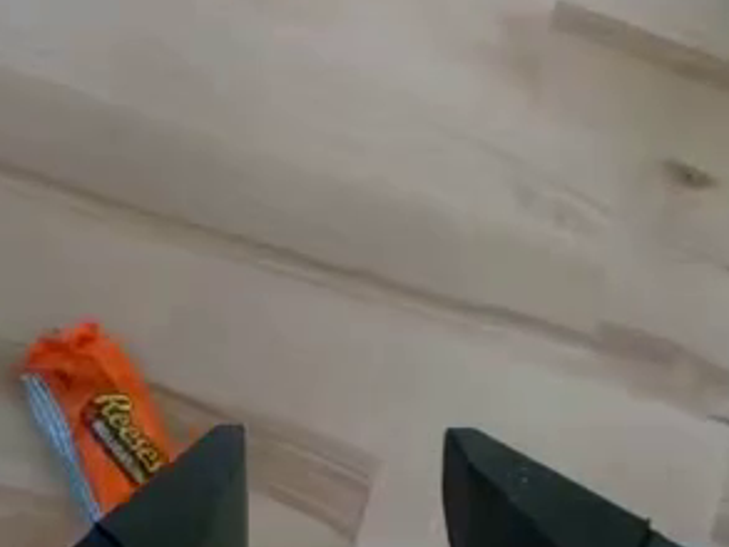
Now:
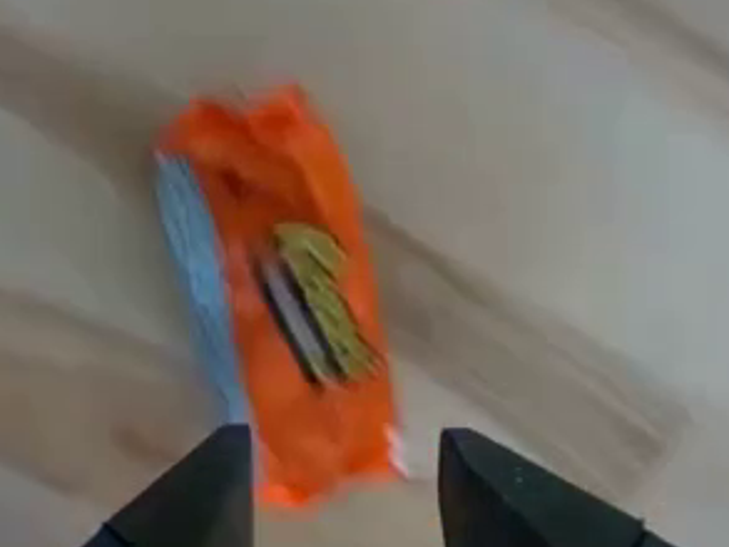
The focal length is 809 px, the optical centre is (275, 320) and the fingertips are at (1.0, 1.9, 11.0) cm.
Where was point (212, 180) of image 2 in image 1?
[52, 379]
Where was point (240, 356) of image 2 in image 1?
[88, 477]
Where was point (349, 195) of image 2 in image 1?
[131, 372]
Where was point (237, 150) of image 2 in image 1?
[63, 360]
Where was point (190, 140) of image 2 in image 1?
[36, 362]
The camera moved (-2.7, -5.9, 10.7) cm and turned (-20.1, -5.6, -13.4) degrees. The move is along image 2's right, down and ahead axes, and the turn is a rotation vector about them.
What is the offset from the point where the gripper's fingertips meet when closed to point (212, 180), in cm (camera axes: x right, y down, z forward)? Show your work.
Match in image 1: (52, 379)
Lens distortion: small
Corrected for the turn = (52, 379) rotated by (20.1, 5.6, 13.4) degrees = (153, 47)
Parallax in y = 47 - 180 = -133 px
Pixels from centre = 47 - 320 = -273 px
Depth = (focal length · move down - pixels from centre · move ahead) / parallax = (809 · (-5.9) - (-273) · 10.7) / (-133) = (-4773.1 - (-2921.1)) / (-133) = -1852 / (-133) = 13.9 cm
Right of the camera = (x - centre x) · depth / focal length = (212 - 275) · 13.9 / 809 = -1.1 cm
Down from the camera = (y - centre y) · depth / focal length = (180 - 320) · 13.9 / 809 = -2.4 cm
Offset = (right, down, depth) - fingertips = (-1.1, -2.4, 13.9) - (1.0, 1.9, 11.0) = (-2.1, -4.3, 2.9) cm
Between the fingers? no
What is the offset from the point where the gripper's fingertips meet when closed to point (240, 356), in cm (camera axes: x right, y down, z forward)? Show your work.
Match in image 1: (88, 477)
Lens distortion: small
Corrected for the turn = (88, 477) rotated by (20.1, 5.6, 13.4) degrees = (172, 154)
Parallax in y = 154 - 356 = -202 px
Pixels from centre = 154 - 320 = -166 px
Depth = (focal length · move down - pixels from centre · move ahead) / parallax = (809 · (-5.9) - (-166) · 10.7) / (-202) = (-4773.1 - (-1776.2)) / (-202) = -2996.9 / (-202) = 14.8 cm
Right of the camera = (x - centre x) · depth / focal length = (240 - 275) · 14.8 / 809 = -0.6 cm
Down from the camera = (y - centre y) · depth / focal length = (356 - 320) · 14.8 / 809 = 0.7 cm
Offset = (right, down, depth) - fingertips = (-0.6, 0.7, 14.8) - (1.0, 1.9, 11.0) = (-1.6, -1.2, 3.8) cm
Between the fingers? no
